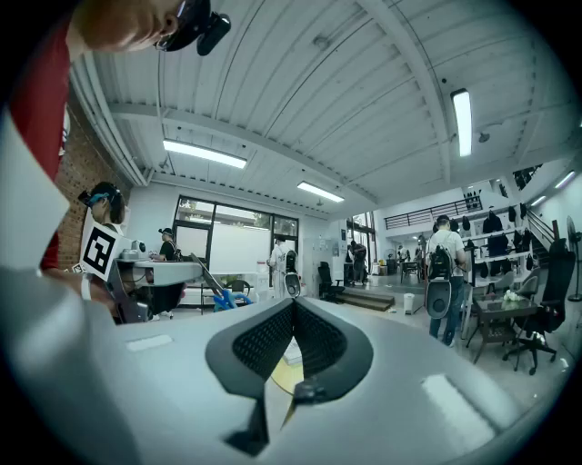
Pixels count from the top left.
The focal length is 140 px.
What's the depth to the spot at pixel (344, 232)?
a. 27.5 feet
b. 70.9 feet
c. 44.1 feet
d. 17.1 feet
d
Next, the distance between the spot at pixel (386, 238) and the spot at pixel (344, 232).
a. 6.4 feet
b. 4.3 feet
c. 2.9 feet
a
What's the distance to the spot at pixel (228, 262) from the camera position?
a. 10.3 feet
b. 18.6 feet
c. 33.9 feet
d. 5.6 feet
a
